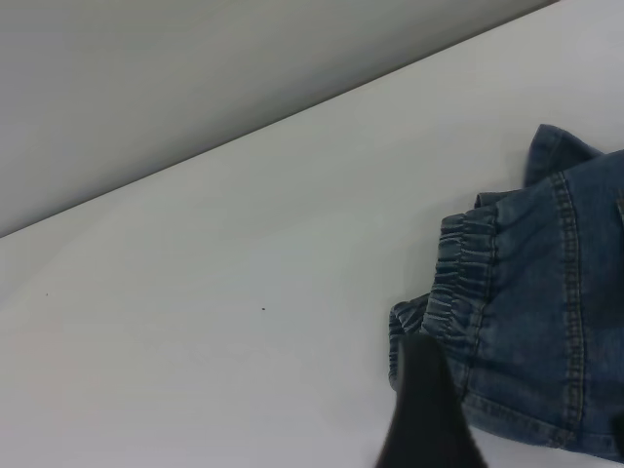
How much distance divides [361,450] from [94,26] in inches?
14.40

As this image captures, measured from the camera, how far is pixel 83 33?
0.43 metres

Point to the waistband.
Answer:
[458,272]

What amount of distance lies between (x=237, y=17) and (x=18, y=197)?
29.7cm

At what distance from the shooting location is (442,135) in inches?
19.61

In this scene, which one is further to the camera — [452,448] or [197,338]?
[197,338]

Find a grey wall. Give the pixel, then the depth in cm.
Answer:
[195, 78], 51.4 cm

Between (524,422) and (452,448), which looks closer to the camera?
(452,448)

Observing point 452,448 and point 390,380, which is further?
point 390,380

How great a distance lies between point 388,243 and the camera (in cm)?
48.9

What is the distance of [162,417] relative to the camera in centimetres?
49.4

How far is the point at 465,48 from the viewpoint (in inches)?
20.42

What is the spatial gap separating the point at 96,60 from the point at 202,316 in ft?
0.73

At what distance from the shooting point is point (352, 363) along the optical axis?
474 mm

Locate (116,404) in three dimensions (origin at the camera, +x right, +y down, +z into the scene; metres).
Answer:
(-0.169, 0.139, 0.507)

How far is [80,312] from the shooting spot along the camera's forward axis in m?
0.55

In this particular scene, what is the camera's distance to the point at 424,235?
0.48 meters

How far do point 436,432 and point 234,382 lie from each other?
1.375ft

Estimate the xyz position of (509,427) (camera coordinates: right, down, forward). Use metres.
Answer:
(0.125, 0.123, 0.393)
